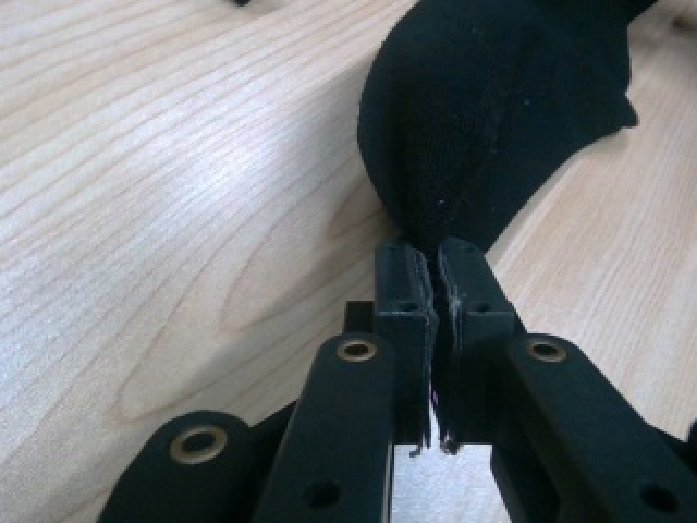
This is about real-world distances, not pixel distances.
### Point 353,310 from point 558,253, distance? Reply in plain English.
Straight-line distance, point 353,310 to point 558,253: 9.9 centimetres.

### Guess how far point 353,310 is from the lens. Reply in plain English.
Relative to the camera, point 353,310 sits at a depth of 9.2 centimetres.

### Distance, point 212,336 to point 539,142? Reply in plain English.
Between point 212,336 and point 539,142, the distance is 13.3 centimetres.

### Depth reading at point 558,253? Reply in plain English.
Looking through the camera, point 558,253 is about 15.9 centimetres away.

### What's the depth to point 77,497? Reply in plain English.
Measured from the camera, point 77,497 is 9.1 centimetres away.

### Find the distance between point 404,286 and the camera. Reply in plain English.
In camera coordinates, point 404,286 has a depth of 8.6 centimetres.

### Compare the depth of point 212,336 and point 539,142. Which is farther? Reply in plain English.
Comparing point 539,142 and point 212,336, the more distant object is point 539,142.

